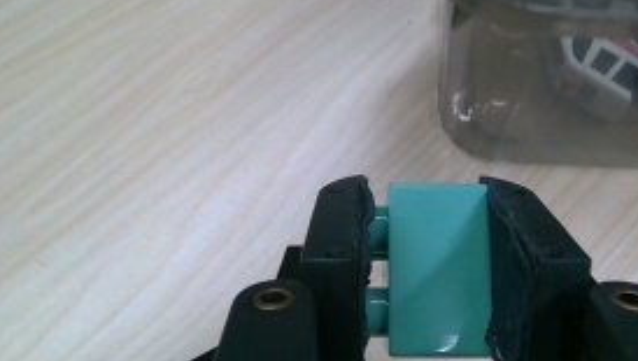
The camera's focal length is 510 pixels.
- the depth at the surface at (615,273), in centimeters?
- 21.0 cm.
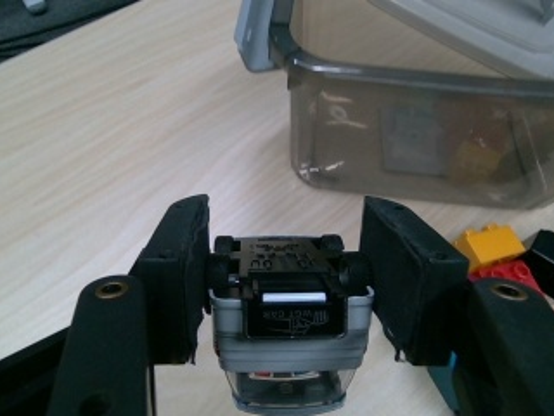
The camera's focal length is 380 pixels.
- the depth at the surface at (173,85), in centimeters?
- 34.6 cm.
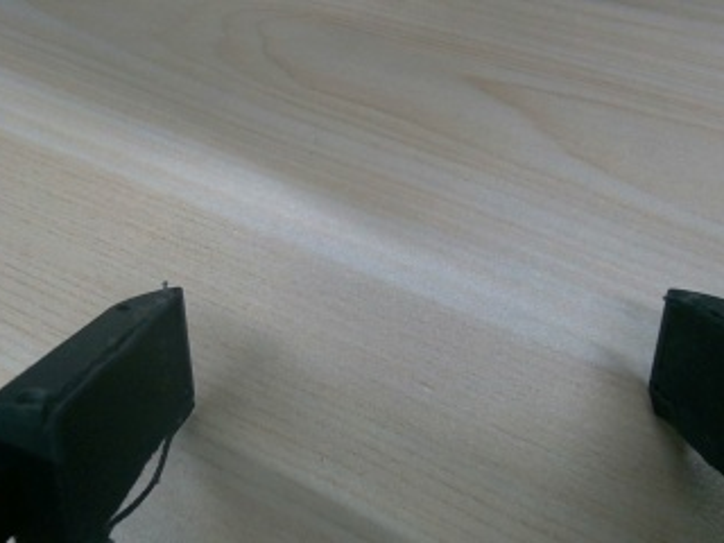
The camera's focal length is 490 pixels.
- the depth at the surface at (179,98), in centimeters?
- 14.5 cm.
